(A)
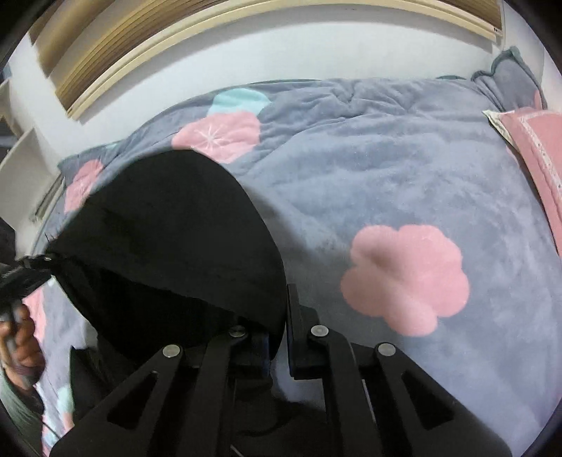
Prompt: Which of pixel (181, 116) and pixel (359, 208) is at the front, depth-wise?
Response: Pixel (359, 208).

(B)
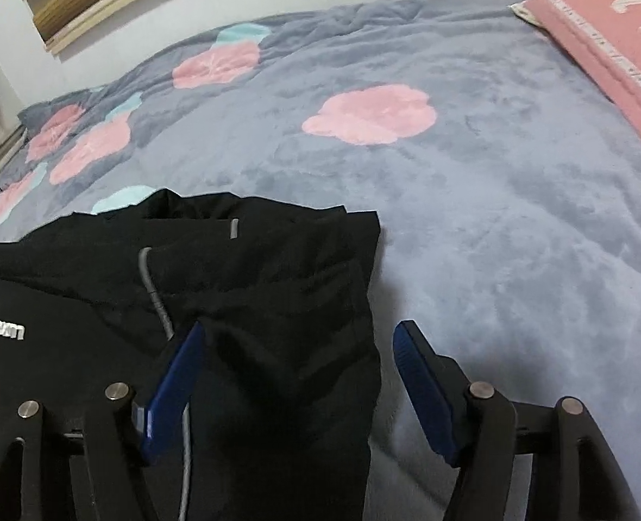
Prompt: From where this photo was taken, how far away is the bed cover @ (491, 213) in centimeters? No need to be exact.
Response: About 25 cm.

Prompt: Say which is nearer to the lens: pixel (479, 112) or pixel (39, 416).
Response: Pixel (39, 416).

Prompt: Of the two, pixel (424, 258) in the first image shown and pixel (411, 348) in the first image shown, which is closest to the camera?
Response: Pixel (411, 348) in the first image shown.

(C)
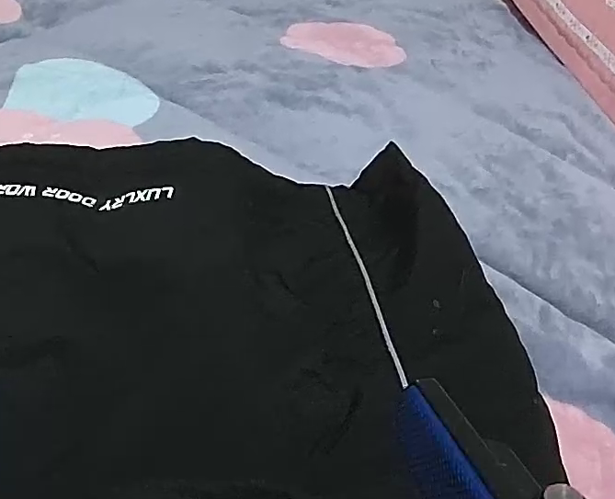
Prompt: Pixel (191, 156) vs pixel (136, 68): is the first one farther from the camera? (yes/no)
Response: No.

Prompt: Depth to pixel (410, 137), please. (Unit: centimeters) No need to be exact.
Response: About 56 cm.

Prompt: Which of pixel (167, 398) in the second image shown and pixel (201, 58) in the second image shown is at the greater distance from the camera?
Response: Pixel (201, 58) in the second image shown.

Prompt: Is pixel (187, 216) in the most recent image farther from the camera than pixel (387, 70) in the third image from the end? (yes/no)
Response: No.

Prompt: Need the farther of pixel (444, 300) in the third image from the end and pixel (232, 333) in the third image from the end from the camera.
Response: Pixel (444, 300) in the third image from the end.

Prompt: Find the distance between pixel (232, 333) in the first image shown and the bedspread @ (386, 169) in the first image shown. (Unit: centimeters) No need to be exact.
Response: About 29 cm.

